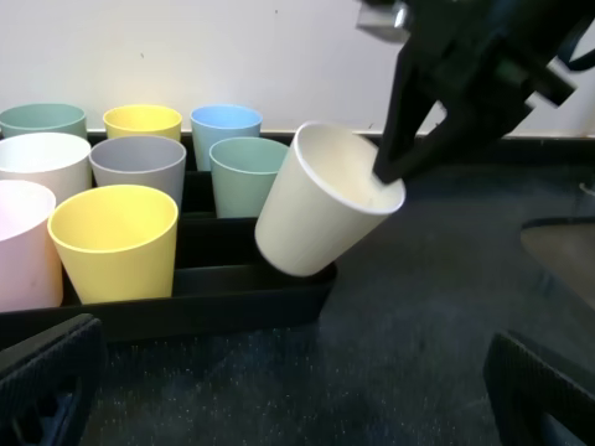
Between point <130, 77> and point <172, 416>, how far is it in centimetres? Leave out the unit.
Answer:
34.8
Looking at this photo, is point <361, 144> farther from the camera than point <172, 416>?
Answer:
yes
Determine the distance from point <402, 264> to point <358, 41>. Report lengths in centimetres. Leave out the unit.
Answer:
26.6
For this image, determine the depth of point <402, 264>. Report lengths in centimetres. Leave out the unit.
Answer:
37.9
